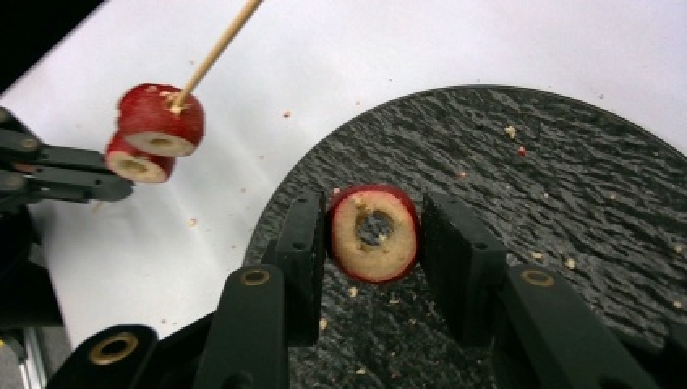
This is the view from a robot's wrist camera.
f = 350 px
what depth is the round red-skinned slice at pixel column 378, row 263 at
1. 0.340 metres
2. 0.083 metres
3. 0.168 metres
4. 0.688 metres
2
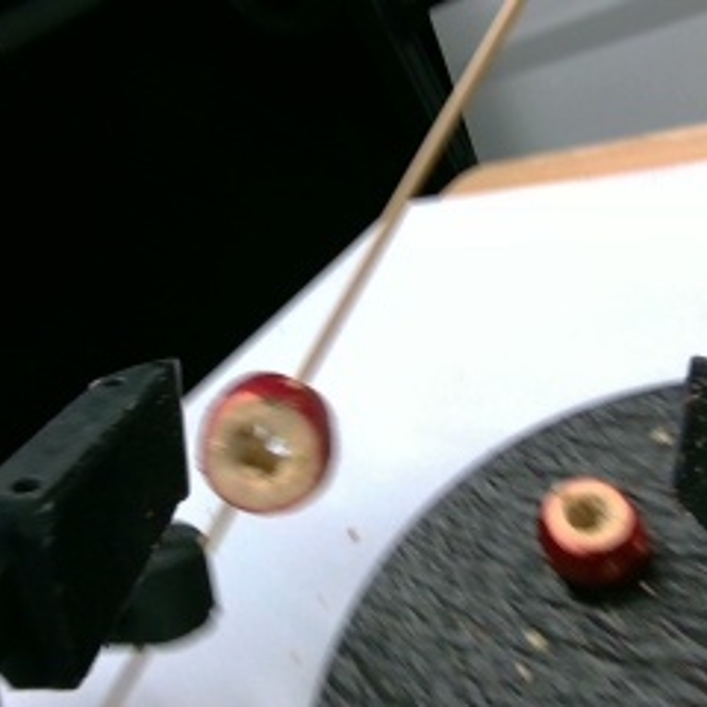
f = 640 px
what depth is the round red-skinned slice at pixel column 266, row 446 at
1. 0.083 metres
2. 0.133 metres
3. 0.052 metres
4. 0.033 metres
2
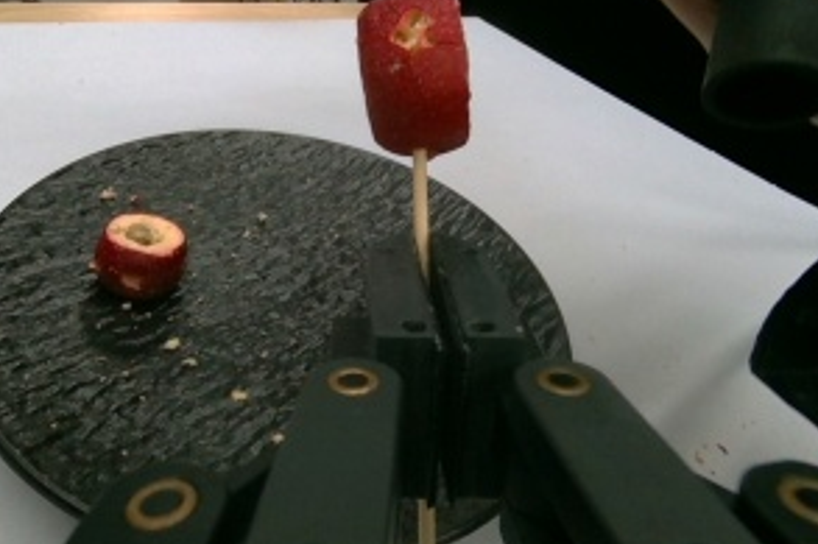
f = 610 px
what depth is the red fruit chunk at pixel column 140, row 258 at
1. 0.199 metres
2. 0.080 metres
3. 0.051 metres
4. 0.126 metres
1
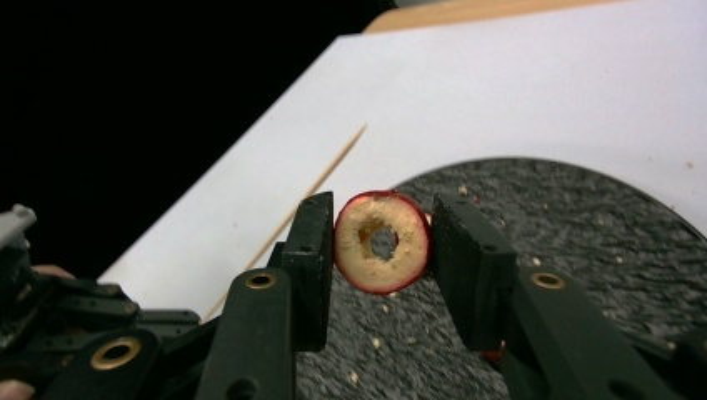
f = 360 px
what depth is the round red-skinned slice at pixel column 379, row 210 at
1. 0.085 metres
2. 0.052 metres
1
